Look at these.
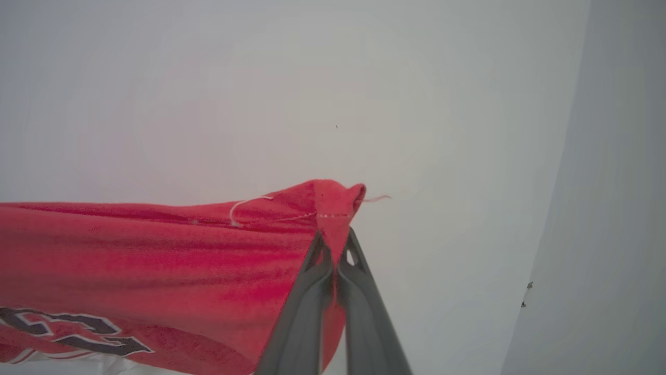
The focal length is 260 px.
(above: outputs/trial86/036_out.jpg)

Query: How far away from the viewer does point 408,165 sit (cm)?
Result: 40.5 cm
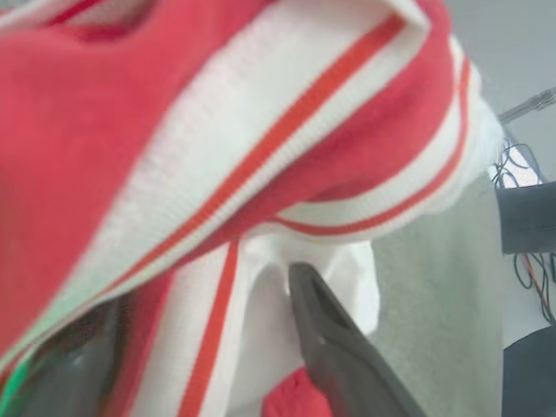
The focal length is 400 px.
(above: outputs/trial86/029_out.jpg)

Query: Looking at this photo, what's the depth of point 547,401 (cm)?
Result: 55.2 cm
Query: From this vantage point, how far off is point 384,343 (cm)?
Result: 21.9 cm
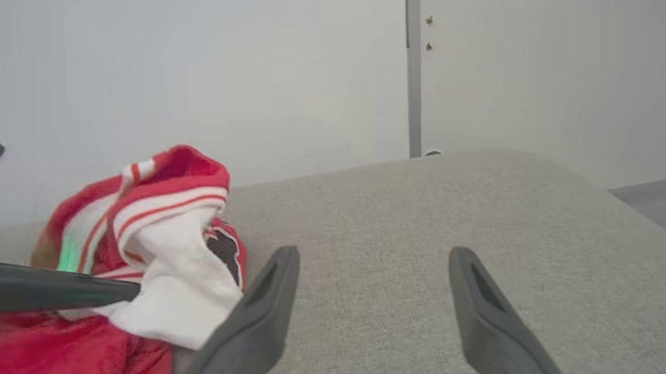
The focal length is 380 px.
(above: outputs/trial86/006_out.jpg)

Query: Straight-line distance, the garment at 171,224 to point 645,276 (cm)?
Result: 28.1 cm
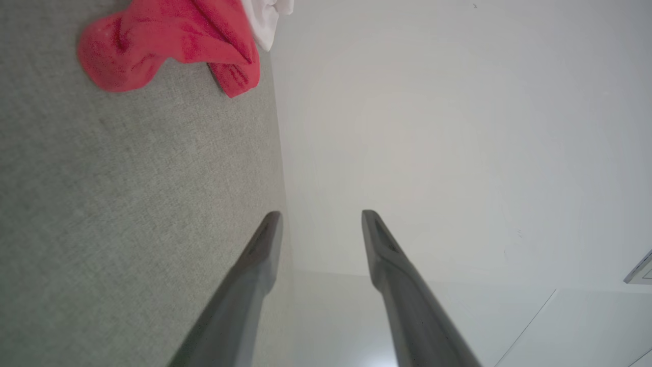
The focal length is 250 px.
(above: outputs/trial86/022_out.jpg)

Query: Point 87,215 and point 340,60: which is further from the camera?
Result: point 340,60
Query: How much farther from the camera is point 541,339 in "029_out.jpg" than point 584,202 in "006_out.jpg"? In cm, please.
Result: 27.2 cm
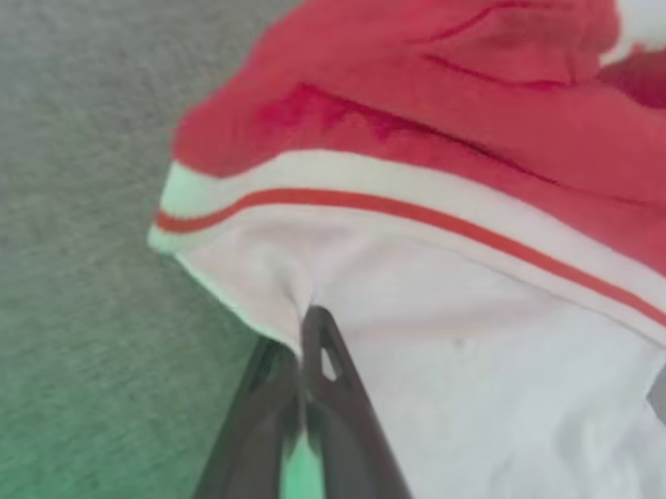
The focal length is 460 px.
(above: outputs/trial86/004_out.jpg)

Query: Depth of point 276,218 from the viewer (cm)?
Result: 11.0 cm
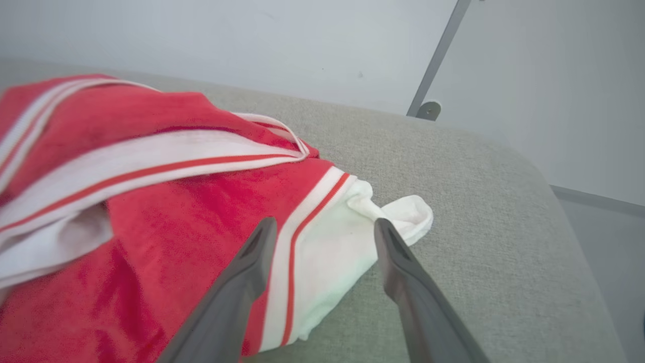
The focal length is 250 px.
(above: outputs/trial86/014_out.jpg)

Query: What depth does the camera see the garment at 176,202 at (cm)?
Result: 12.4 cm
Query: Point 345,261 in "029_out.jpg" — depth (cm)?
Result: 12.8 cm
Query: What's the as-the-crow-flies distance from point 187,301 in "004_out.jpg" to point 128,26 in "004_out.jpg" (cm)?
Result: 6.6 cm
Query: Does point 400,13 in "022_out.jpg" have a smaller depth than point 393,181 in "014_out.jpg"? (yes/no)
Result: no
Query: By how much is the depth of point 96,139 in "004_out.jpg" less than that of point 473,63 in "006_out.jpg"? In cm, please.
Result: 47.7 cm
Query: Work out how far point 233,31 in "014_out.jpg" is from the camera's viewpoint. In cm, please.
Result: 37.6 cm
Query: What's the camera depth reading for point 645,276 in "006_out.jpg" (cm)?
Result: 22.2 cm
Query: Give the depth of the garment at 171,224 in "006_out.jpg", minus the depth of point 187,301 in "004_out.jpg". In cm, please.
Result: 9.0 cm
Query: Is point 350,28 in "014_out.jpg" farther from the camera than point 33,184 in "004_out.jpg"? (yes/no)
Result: yes
